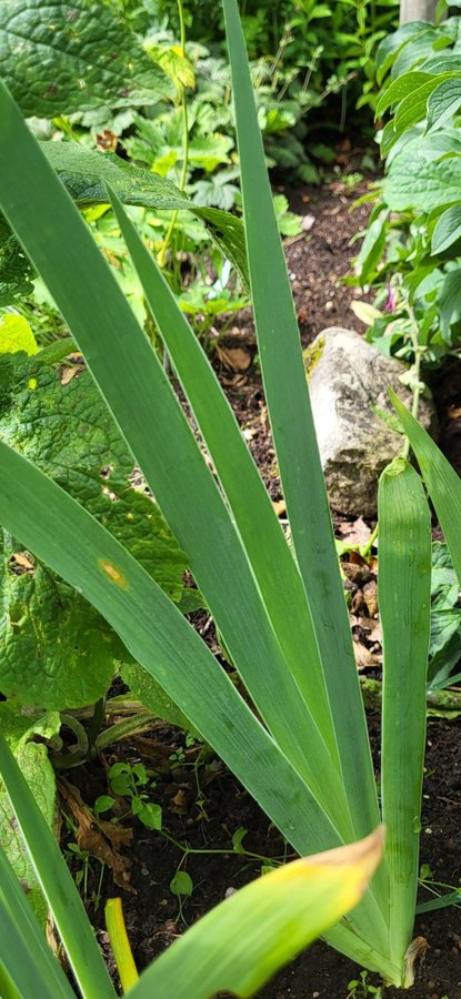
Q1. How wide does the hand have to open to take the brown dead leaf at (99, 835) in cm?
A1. 3cm.

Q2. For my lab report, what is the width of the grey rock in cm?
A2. 13cm.

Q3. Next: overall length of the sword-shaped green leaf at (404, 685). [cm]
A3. 33cm.

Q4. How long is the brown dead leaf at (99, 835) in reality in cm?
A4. 10cm.

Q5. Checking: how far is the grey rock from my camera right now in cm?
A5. 156cm.

